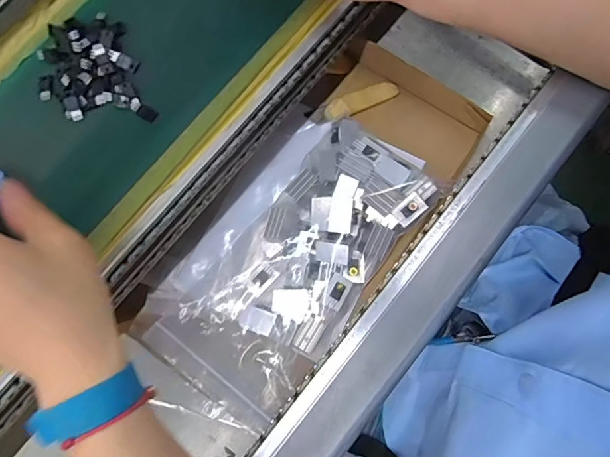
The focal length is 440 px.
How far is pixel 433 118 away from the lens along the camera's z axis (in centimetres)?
45.6

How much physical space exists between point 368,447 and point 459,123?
14.11 inches

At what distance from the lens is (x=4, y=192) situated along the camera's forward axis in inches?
10.67

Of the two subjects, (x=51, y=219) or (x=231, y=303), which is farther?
(x=231, y=303)

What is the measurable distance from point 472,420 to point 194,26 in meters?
0.361

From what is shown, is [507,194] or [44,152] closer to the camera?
[507,194]

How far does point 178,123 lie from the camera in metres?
0.356

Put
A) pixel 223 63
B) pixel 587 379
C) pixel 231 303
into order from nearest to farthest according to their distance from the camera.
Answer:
pixel 587 379 → pixel 223 63 → pixel 231 303

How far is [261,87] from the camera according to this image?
0.360 meters

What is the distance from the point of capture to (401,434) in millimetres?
456

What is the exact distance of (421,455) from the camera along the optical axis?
441 mm

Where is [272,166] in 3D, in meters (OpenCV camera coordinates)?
(-0.032, -0.063, 0.456)

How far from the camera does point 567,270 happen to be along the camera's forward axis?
43.0 cm

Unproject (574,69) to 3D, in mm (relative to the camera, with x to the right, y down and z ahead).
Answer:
(205, -121, 317)

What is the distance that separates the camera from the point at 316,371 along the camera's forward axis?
0.320 m

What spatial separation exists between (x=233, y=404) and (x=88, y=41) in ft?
1.069

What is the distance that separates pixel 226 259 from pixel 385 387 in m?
0.208

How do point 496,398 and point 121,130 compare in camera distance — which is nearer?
point 496,398

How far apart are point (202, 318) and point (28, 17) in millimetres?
294

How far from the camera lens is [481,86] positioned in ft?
1.514

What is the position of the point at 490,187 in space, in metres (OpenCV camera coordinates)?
(0.141, -0.031, 0.322)

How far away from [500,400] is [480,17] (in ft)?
0.858

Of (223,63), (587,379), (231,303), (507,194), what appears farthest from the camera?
(231,303)
